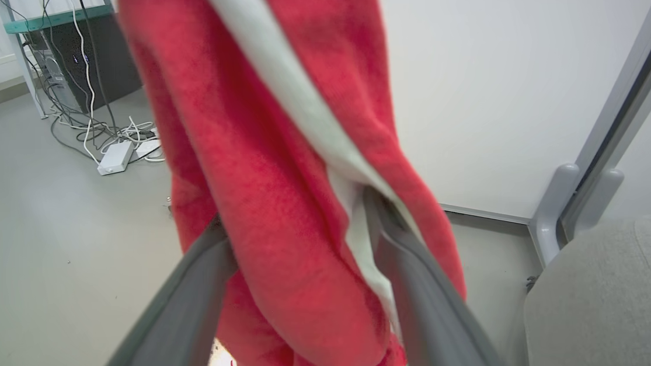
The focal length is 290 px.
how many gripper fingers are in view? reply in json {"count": 2}
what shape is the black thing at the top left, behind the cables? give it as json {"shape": "box"}
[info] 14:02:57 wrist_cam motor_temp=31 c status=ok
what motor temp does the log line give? 31 c
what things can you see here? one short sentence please a red and white cloth held by gripper fingers, a black computer case, tangled cables, a white panel and a grey rounded piece of furniture.
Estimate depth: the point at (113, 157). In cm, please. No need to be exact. 109
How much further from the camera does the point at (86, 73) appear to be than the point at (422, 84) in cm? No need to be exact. 84
